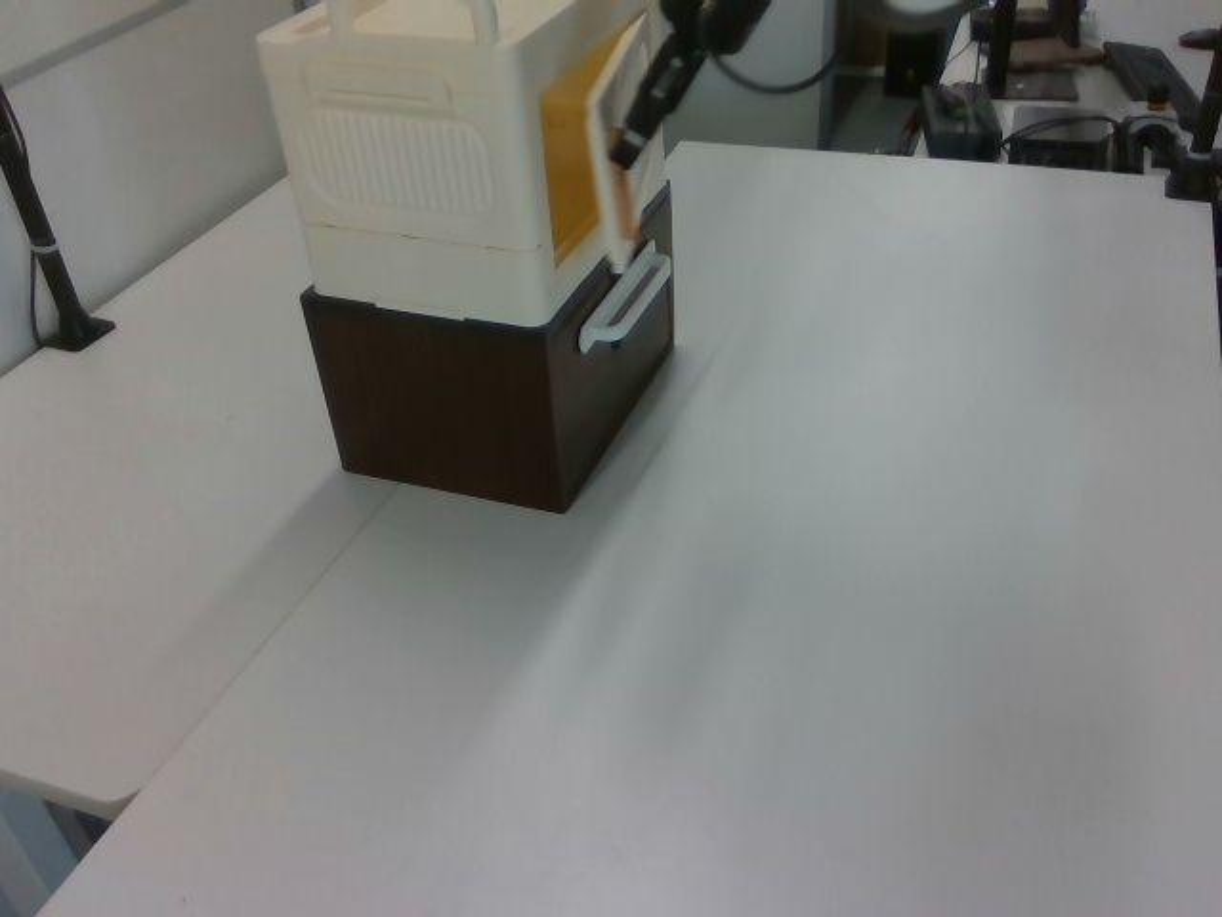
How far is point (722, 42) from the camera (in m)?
0.88
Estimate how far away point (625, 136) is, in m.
0.95
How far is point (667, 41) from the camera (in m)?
0.93
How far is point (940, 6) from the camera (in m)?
0.74
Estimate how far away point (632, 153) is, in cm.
96.9
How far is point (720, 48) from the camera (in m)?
0.88
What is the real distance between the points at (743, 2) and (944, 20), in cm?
16.2
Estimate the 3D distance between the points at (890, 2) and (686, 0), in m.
0.18
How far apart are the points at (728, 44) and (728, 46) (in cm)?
0.2
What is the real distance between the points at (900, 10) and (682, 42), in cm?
18.6
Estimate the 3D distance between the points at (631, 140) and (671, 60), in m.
0.09
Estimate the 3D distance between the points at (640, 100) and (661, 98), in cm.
1.9
